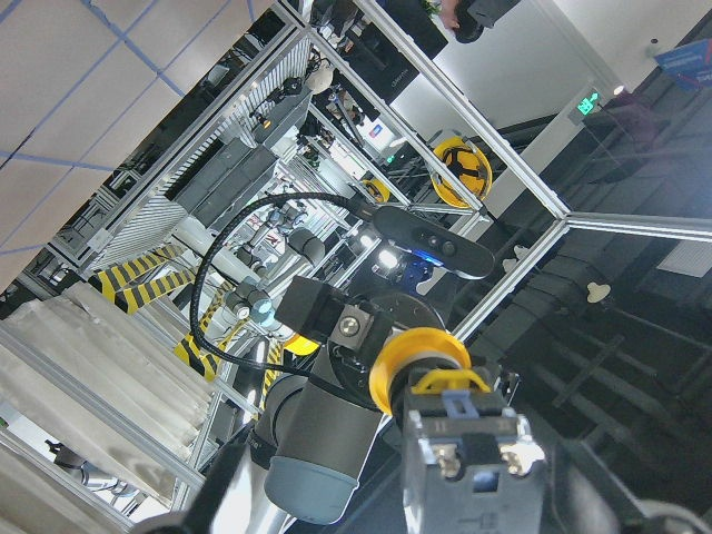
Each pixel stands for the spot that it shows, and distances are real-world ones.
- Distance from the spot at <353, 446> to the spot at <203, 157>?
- Approximately 182.6 cm.
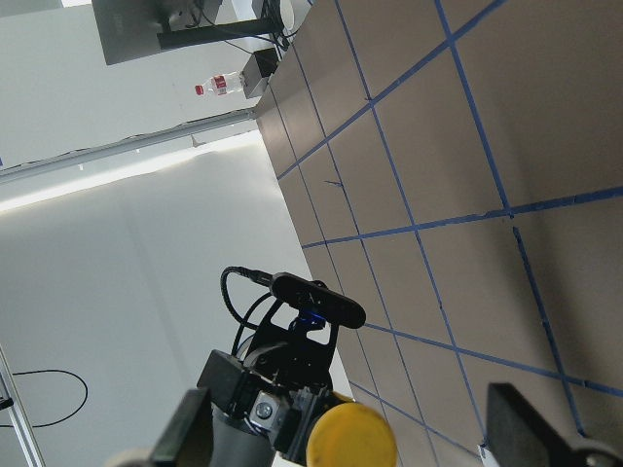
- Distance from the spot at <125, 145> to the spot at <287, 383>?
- Approximately 127.8 cm.
